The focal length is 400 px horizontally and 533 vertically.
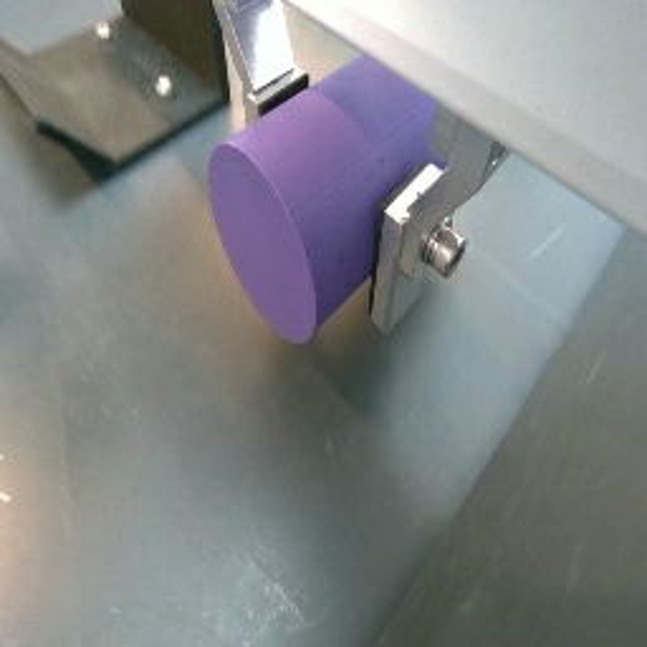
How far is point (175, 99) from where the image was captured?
23.5 cm

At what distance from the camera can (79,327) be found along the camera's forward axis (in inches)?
6.52

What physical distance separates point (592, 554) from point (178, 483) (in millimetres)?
121

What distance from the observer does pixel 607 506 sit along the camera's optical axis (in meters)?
0.097

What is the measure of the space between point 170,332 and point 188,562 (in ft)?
0.233

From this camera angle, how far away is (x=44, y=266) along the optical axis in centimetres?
18.1

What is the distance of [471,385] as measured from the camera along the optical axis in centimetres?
15.5

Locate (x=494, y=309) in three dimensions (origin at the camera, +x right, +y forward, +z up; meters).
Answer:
(0.078, 0.173, 0.005)

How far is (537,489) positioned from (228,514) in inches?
3.77

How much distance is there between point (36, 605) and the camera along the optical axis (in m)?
0.118

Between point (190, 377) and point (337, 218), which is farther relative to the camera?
point (190, 377)

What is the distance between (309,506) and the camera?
133 millimetres

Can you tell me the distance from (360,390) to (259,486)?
4.7cm

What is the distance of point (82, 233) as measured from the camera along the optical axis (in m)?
0.191

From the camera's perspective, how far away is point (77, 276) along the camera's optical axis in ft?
0.585

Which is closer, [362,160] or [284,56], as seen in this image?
[362,160]

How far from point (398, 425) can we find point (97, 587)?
0.107 meters

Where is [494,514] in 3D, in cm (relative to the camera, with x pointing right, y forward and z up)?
(5.3, 11.6, -4.2)

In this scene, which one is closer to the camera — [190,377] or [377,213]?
[377,213]

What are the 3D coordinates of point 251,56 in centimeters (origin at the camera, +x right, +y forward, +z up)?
(-2.3, 13.9, 7.1)

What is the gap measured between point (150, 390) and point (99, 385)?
0.067 ft

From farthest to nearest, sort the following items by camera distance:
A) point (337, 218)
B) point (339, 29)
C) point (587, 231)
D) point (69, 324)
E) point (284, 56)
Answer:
point (587, 231)
point (69, 324)
point (284, 56)
point (337, 218)
point (339, 29)

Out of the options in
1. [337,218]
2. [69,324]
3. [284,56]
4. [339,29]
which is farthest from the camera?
[69,324]
